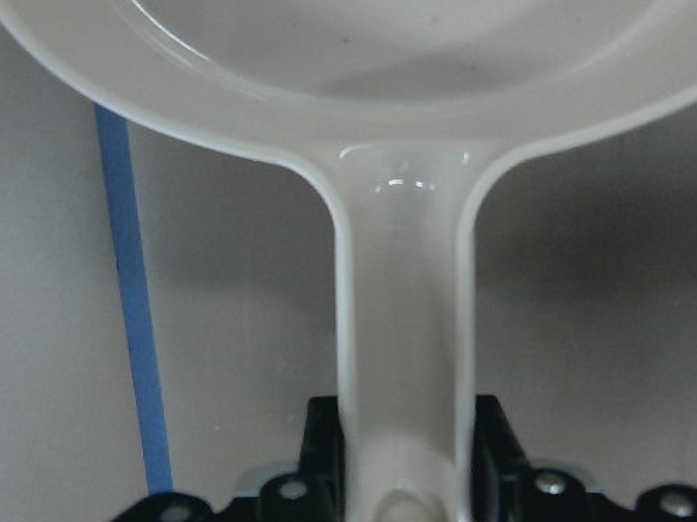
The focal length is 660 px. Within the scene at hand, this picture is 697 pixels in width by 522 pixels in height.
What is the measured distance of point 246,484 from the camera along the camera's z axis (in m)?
0.115

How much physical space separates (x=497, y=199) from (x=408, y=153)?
7.0 centimetres

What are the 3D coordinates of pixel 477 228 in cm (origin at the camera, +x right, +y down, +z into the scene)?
(4.3, -1.1, 21.7)

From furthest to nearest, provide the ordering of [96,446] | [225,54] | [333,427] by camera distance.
[96,446]
[225,54]
[333,427]

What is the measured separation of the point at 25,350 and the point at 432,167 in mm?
172

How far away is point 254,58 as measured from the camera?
7.57 inches

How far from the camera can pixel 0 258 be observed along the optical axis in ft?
0.760

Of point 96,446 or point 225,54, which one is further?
point 96,446

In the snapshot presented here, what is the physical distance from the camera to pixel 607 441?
23.4 centimetres

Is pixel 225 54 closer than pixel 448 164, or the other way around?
pixel 448 164

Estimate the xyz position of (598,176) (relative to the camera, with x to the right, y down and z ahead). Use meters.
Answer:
(0.080, -0.027, 0.210)

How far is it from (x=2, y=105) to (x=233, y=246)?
3.47 inches

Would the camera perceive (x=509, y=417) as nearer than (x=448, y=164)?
No

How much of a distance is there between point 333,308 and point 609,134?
0.114 metres

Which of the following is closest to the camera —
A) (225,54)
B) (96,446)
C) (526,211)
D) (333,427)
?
(333,427)

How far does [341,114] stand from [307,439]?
9.9 centimetres

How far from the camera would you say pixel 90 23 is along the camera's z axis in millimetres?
171

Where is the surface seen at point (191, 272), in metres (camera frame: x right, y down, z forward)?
(-0.054, 0.004, 0.228)

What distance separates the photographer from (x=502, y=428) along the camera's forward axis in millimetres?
136

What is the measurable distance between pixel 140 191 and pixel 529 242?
131mm

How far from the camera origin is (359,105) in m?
0.194

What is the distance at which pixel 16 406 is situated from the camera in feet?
0.809

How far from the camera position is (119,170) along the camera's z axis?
220 millimetres
